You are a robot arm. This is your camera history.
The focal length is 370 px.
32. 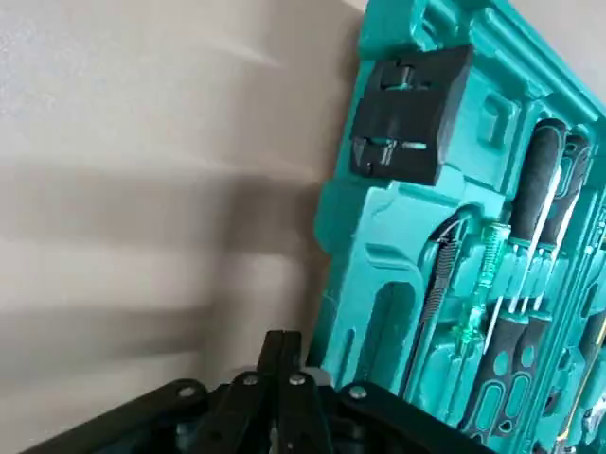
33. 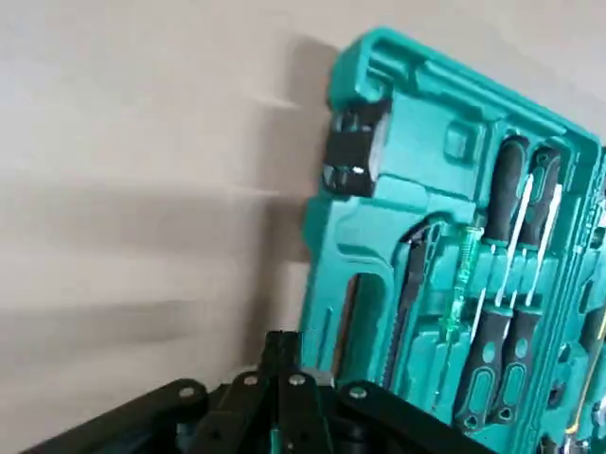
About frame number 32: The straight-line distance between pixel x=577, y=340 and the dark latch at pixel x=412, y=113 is 333 millimeters.
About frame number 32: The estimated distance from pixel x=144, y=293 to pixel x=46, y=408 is 59 millimeters.
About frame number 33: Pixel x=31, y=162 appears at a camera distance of 153 millimeters.
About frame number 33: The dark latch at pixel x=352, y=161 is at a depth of 176 millimeters.
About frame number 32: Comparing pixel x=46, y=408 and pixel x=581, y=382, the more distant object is pixel x=581, y=382.
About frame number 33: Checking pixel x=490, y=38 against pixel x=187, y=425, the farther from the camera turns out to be pixel x=490, y=38.
